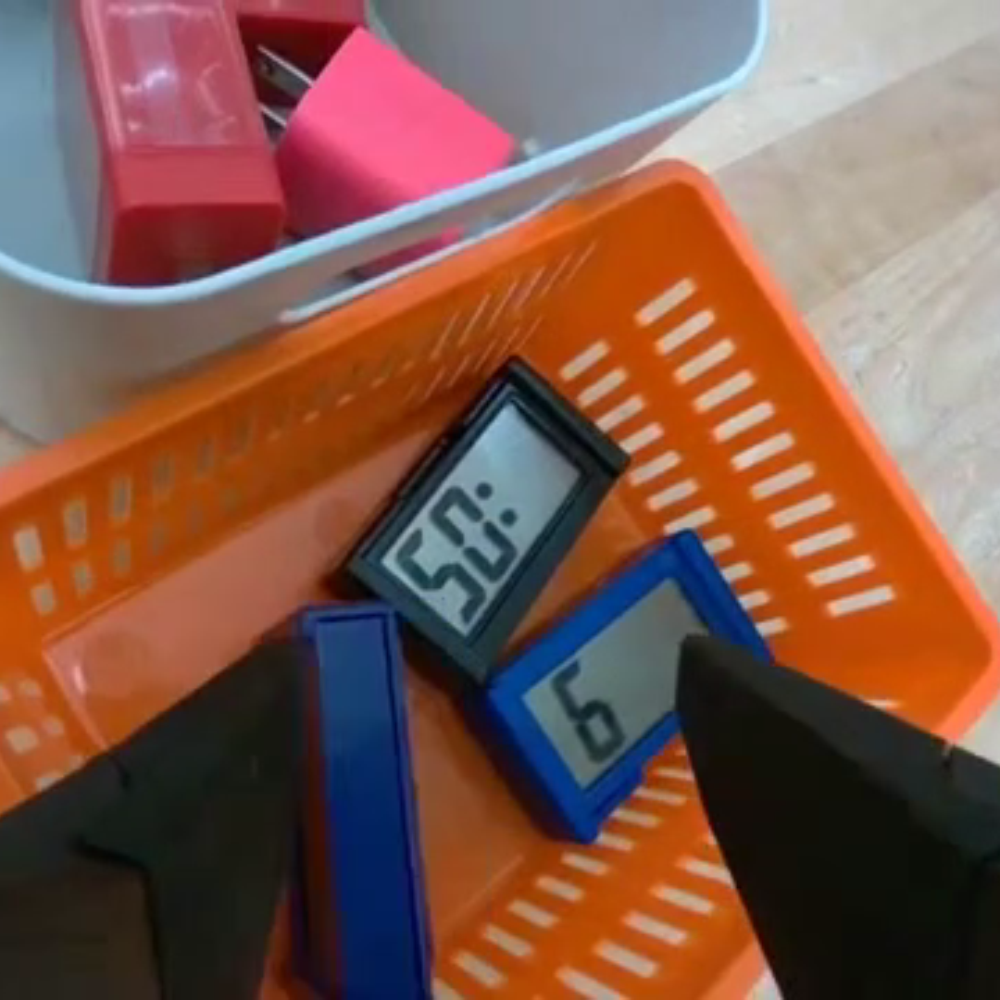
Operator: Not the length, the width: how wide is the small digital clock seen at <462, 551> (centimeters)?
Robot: 3.5
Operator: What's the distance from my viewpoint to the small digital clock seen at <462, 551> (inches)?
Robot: 7.2
